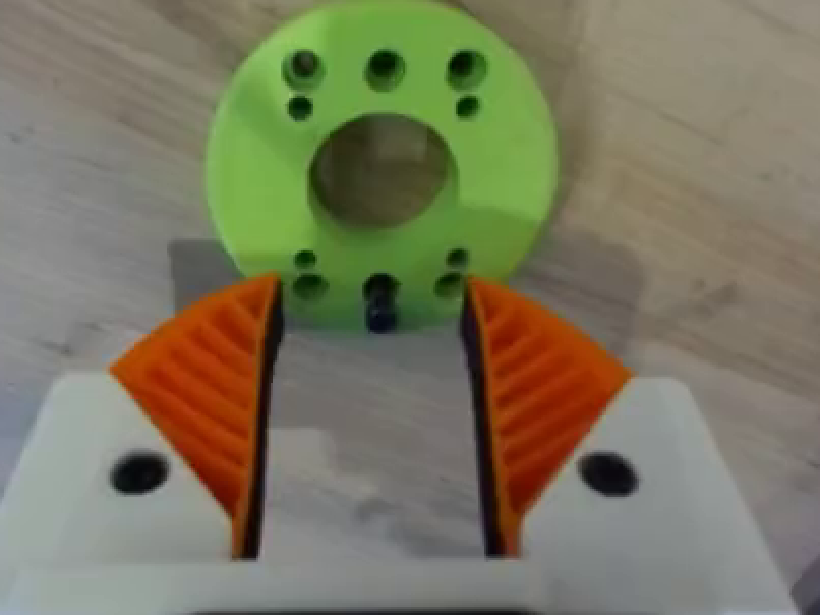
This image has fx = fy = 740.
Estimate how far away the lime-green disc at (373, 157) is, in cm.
19.1
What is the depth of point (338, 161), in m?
0.205
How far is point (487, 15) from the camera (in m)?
0.191
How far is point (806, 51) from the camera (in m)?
0.198
